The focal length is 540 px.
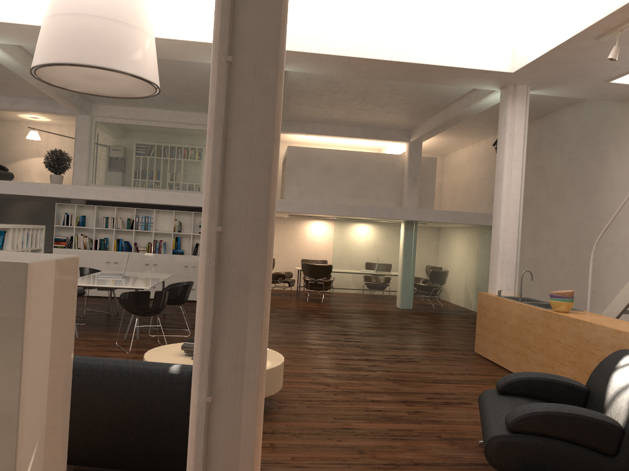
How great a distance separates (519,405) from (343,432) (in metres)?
1.82

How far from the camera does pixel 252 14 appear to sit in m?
3.06

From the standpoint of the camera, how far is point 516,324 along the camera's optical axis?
8780 mm

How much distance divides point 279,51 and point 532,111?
37.6 feet

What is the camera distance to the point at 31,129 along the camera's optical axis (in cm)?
1874

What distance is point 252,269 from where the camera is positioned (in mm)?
3076

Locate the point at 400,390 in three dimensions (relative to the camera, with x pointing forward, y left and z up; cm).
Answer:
(745, -117, -213)

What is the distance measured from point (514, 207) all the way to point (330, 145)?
1069 centimetres

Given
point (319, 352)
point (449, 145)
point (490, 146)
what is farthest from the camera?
point (449, 145)

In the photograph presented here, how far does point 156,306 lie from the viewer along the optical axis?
8876mm

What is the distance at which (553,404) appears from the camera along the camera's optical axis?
4.40 meters

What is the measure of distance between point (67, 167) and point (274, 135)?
14.5 meters

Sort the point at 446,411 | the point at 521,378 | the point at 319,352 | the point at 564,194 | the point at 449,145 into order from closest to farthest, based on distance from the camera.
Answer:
the point at 521,378 → the point at 446,411 → the point at 319,352 → the point at 564,194 → the point at 449,145

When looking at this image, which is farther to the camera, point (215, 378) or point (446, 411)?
point (446, 411)

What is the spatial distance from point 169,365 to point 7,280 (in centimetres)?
199

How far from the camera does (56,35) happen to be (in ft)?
18.4

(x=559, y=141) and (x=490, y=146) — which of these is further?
(x=490, y=146)

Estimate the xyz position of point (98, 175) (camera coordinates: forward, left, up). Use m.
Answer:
(15.37, 6.09, 1.71)

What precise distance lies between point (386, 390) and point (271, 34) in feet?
18.2

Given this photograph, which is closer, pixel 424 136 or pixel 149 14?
pixel 149 14

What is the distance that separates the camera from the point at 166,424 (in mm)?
3607

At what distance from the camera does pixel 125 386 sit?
11.8 feet

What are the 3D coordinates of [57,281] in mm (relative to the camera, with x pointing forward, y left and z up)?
(2094, 988, -176)
